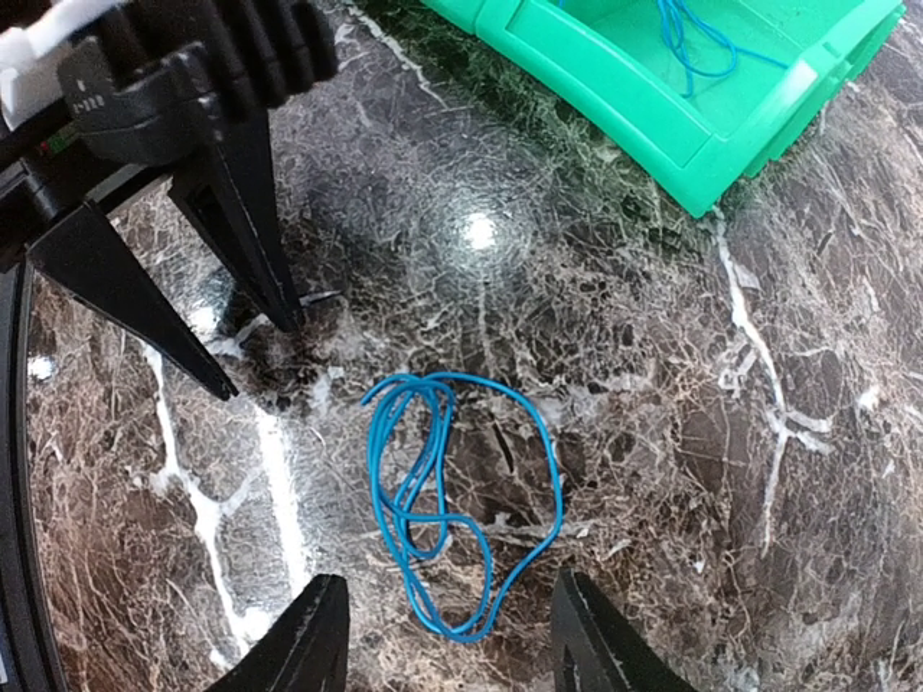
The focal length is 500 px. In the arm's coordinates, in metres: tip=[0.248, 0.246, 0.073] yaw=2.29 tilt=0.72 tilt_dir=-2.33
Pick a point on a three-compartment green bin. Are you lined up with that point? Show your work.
Three-compartment green bin: pixel (597, 51)
Spot straight below the gripper: (465, 555)
Error right in the picture ≈ 0.053 m
Error up in the picture ≈ 0.169 m
Picture right, in the arm's axes = (cos(yaw), sin(yaw)) = (cos(2.29), sin(2.29)) = (-0.659, 0.752)
Picture up, in the arm's axes = (-sin(yaw), cos(yaw)) = (-0.752, -0.659)
Move = error right * picture right + error up * picture up = 0.053 * (-0.659, 0.752) + 0.169 * (-0.752, -0.659) = (-0.162, -0.072) m
Target = tip + move = (0.248, 0.246) + (-0.162, -0.072) = (0.086, 0.174) m
Distance to move = sqrt((-0.162)^2 + (-0.072)^2) = 0.177 m
Lined up (within 0.02 m)? 0.177 >= 0.02, so no
